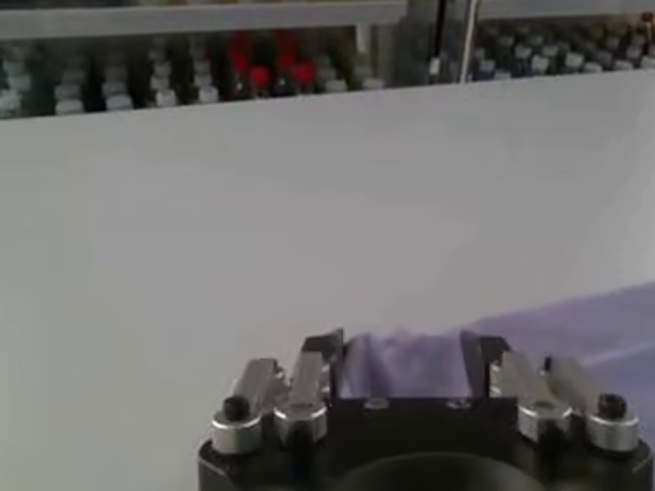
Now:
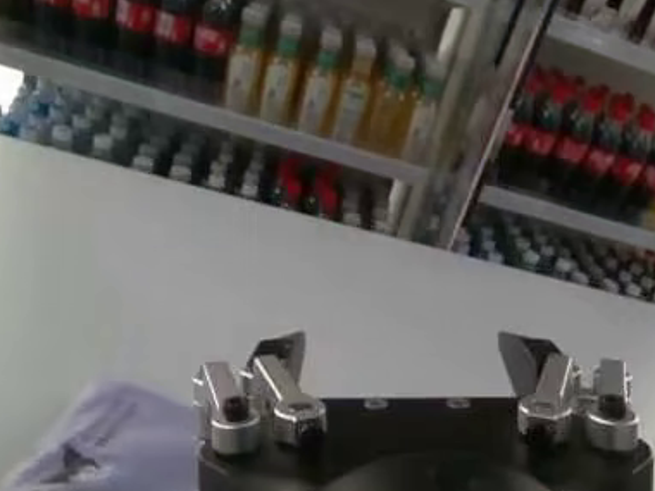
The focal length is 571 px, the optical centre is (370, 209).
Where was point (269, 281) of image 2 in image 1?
[375, 206]
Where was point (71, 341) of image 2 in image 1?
[172, 444]
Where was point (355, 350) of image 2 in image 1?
[551, 260]
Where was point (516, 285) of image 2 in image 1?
[632, 93]
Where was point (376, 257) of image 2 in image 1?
[468, 119]
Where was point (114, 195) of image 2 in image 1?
[86, 163]
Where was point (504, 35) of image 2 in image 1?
out of view
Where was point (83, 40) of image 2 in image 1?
out of view
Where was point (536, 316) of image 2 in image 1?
out of view
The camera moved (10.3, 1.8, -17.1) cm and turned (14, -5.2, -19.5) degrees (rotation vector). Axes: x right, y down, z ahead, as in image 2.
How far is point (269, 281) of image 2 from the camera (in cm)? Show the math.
Same point in image 1: (375, 206)
Lens distortion: small
Without the rotation = (375, 206) rotated by (-14, 5.2, 19.5) degrees = (404, 357)
Shift in x = 404 − 269 = 135 px
Pixels from centre = 404 − 370 = 34 px
Depth = (focal length × move right − pixels from centre × move ahead) ÷ shift = (571 × 10.3 − 34 × (-17.1)) ÷ 135 = (5881.3 − (-581.4)) ÷ 135 = 6462.7 ÷ 135 = 47.9 cm
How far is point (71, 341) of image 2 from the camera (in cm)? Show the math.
Same point in image 1: (172, 444)
Lens distortion: small
Without the rotation = (172, 444) rotated by (-14, 5.2, 19.5) degrees = (110, 530)
Shift in y = 530 − 341 = 189 px
Pixels from centre = 530 − 209 = 321 px
Depth = (focal length × move down − pixels from centre × move ahead) ÷ shift = (571 × 1.8 − 321 × (-17.1)) ÷ 189 = (1027.8 − (-5489.1)) ÷ 189 = 6516.9 ÷ 189 = 34.5 cm
